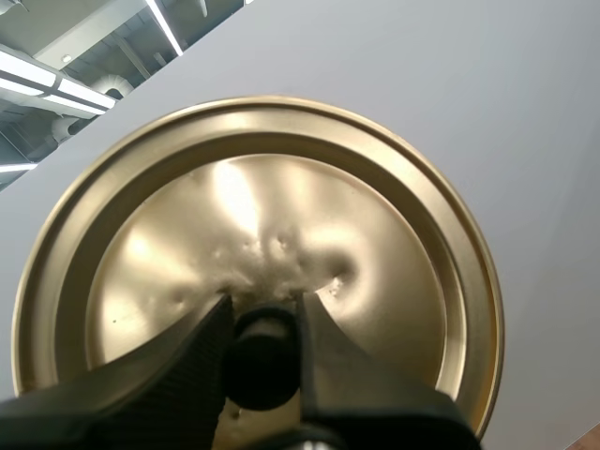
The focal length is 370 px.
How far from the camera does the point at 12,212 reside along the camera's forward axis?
48.0 cm

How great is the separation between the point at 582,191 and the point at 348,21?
1.264 feet

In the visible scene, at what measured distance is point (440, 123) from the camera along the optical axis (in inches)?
17.45

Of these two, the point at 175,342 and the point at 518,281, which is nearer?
the point at 175,342

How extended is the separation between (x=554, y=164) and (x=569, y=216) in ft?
0.252

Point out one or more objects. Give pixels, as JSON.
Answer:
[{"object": "golden lid", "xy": [281, 206]}]

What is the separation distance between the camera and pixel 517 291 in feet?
1.631

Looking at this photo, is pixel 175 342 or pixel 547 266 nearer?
pixel 175 342

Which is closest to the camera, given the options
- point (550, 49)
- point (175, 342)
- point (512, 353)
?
point (175, 342)

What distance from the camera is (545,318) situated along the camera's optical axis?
513mm

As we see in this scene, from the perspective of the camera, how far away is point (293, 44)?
0.477m

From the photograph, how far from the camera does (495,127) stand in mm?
447

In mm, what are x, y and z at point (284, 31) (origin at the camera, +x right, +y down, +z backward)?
(-29, -253, -476)

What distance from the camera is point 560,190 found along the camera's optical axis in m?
0.477

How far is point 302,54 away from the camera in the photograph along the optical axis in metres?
0.478

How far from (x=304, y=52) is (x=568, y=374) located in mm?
605

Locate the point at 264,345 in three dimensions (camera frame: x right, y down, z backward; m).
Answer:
(-0.012, 0.036, -0.109)

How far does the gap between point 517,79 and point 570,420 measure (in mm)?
519
